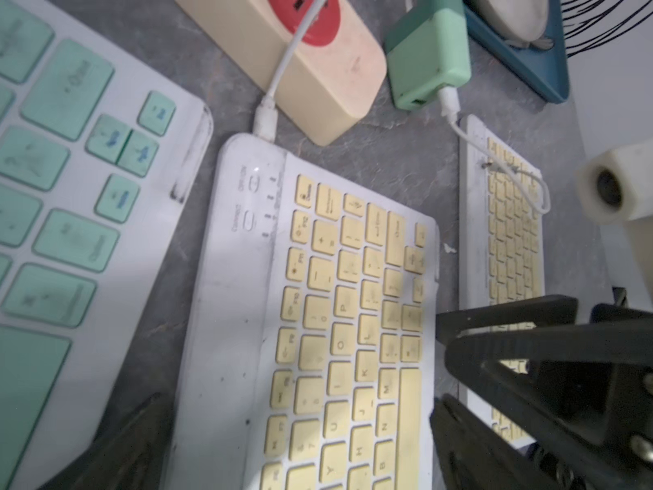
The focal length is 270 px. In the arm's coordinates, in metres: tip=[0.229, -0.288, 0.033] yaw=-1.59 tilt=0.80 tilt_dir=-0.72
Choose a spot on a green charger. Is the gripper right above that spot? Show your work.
Green charger: at (425, 43)
Going straight down, the gripper lands at: (273, 383)
Offset right in the picture ≈ 0.083 m
Offset up in the picture ≈ 0.165 m
Picture right, in the arm's axes = (cos(yaw), sin(yaw)) = (cos(-1.59), sin(-1.59)) = (-0.019, -1.000)
Picture up, in the arm's axes = (-sin(yaw), cos(yaw)) = (1.000, -0.019)
Move = offset right × picture right + offset up × picture up = 0.083 × (-0.019, -1.000) + 0.165 × (1.000, -0.019) = (0.163, -0.086) m
Target = tip + move = (0.229, -0.288) + (0.163, -0.086) = (0.392, -0.374) m
Distance to move = √(0.163² + (-0.086)²) = 0.184 m
Lined up (within 0.02 m)? 0.184 ≥ 0.02, so no
